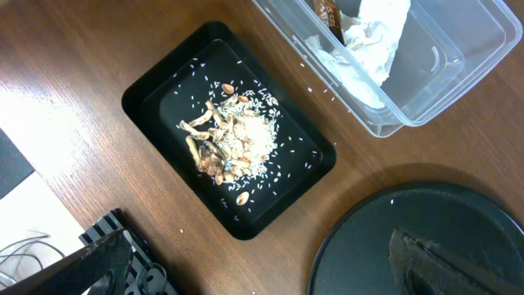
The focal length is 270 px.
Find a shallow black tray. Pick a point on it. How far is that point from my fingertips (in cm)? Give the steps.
Where the fingertips would meet: pixel (259, 242), depth ≈ 9.5 cm
Shallow black tray: pixel (164, 98), depth ≈ 40.7 cm
Ahead = object depth − fingertip depth = 40.7 − 9.5 = 31.2 cm
Right of the fingertips ≈ -14.9 cm
Down from the fingertips ≈ -11.0 cm
Total distance = √(ahead² + right² + down²) = √(31.2² + (-14.9)² + (-11.0)²) = 36.3 cm
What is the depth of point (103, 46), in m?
0.41
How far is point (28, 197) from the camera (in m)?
0.92
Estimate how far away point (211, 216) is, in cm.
40.4
